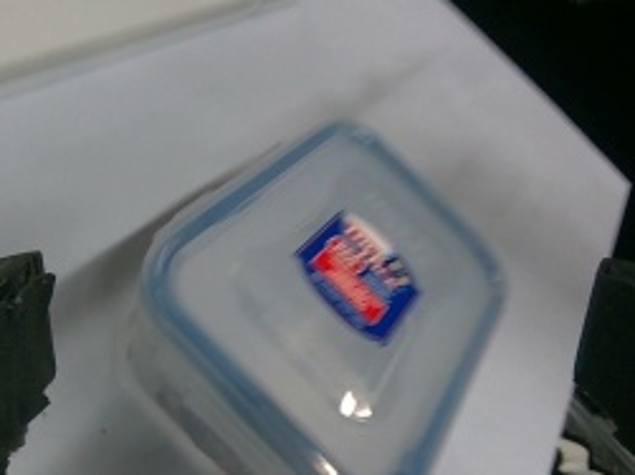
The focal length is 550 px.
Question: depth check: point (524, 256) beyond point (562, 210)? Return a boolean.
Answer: false

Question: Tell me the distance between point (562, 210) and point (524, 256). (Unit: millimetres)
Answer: I get 77 mm.

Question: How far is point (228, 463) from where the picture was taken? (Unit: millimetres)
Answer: Approximately 151 mm.

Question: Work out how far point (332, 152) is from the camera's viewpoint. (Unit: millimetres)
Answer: Depth: 194 mm.

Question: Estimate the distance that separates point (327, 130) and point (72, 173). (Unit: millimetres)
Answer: Looks like 94 mm.

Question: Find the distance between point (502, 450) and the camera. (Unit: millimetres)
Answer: Around 233 mm.

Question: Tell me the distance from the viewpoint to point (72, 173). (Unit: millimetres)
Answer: It's about 191 mm away.

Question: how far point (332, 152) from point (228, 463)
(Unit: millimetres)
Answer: ~107 mm

